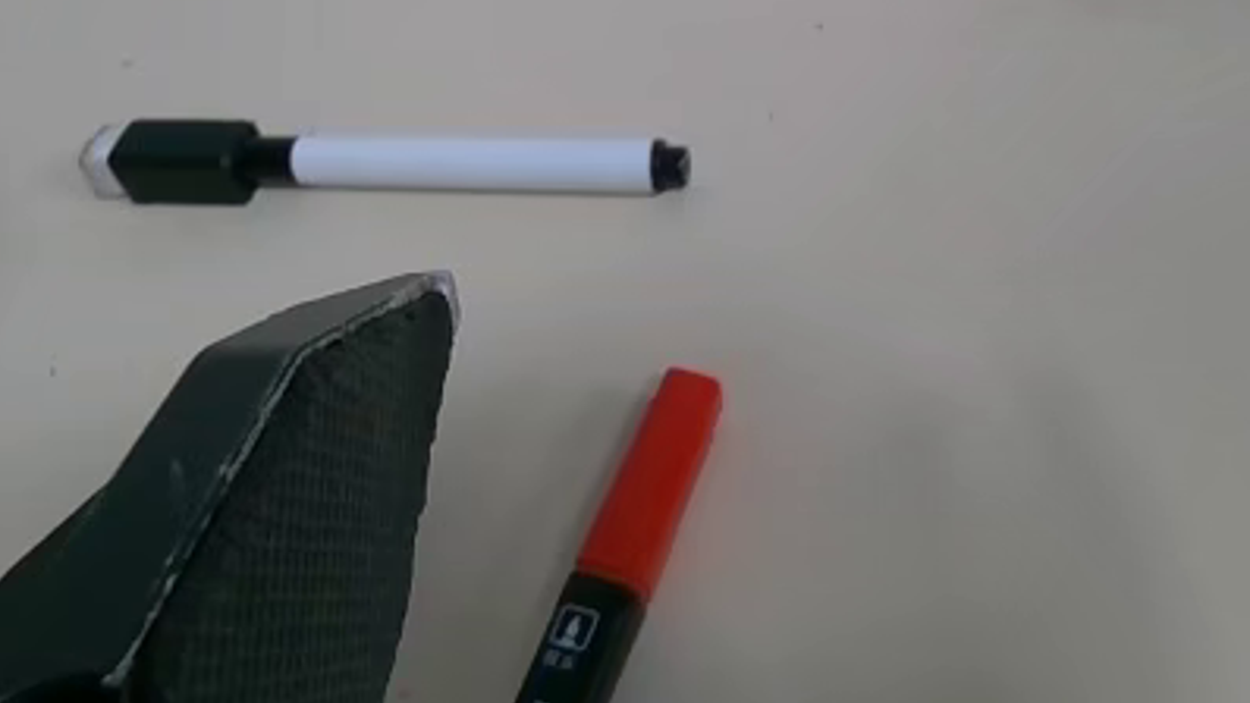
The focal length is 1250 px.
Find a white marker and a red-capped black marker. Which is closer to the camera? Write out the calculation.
White marker: pixel (381, 164), depth: about 22.0 cm
Red-capped black marker: pixel (566, 670), depth: about 15.5 cm
Compare the depths: 15.5 < 22.0
Closer to the camera: red-capped black marker
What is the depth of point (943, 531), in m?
0.17
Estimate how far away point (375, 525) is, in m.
0.09
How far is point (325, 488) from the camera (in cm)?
7.6
